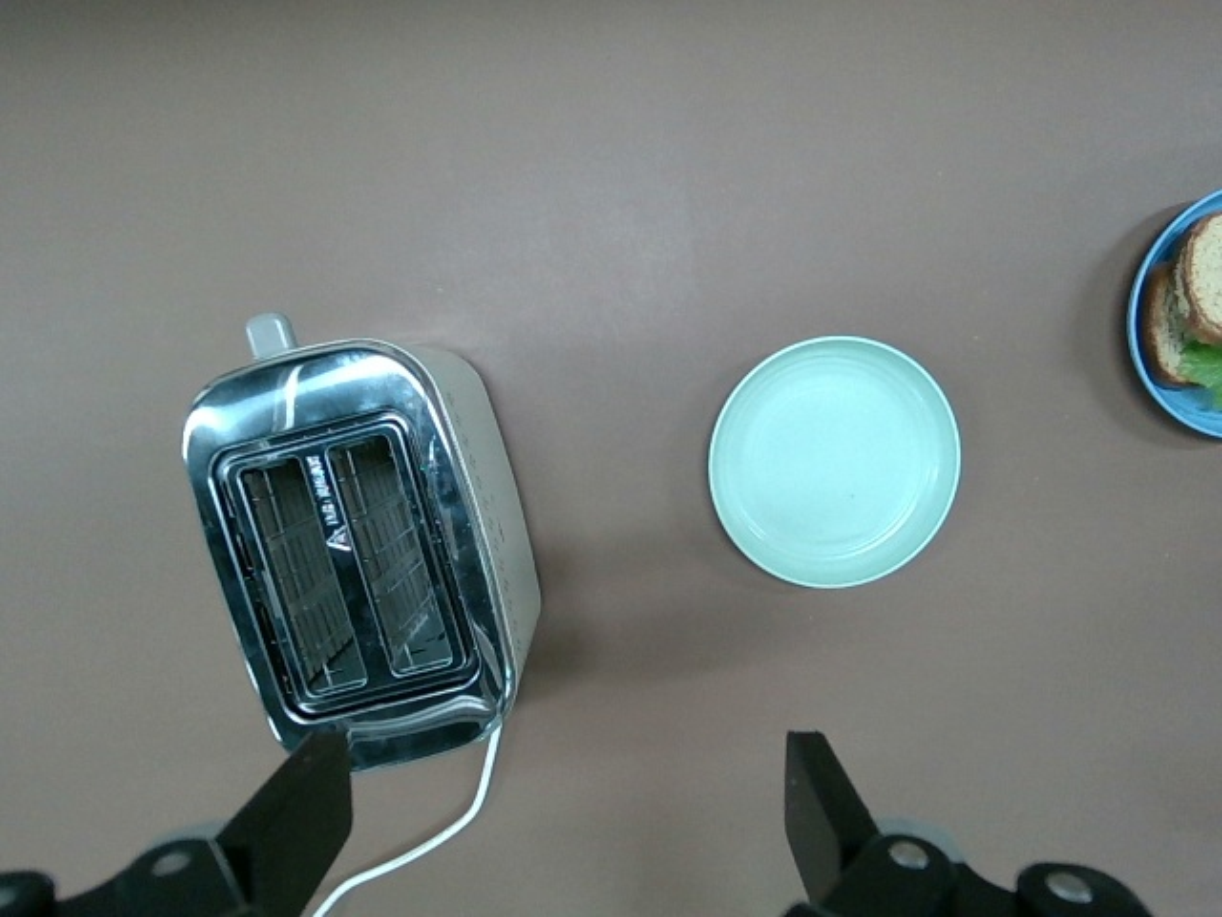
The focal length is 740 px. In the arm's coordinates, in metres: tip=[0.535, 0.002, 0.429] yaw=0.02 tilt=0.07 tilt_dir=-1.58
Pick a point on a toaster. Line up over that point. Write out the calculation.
Toaster: pixel (350, 472)
Going straight down, the gripper lands at: (605, 461)
Error right in the picture ≈ -0.142 m
Error up in the picture ≈ 0.021 m
Picture right, in the arm's axes = (cos(yaw), sin(yaw)) = (cos(0.02), sin(0.02)) = (1.000, 0.020)
Picture up, in the arm's axes = (-sin(yaw), cos(yaw)) = (-0.020, 1.000)
Move = error right · picture right + error up · picture up = -0.142 · (1.000, 0.020) + 0.021 · (-0.020, 1.000) = (-0.142, 0.018) m
New position = tip + move = (0.535, 0.002) + (-0.142, 0.018) = (0.393, 0.020) m
Length of the move = √((-0.142)² + 0.018²) = 0.143 m
Lined up before moving (within 0.02 m)? 0.143 ≥ 0.02, so no
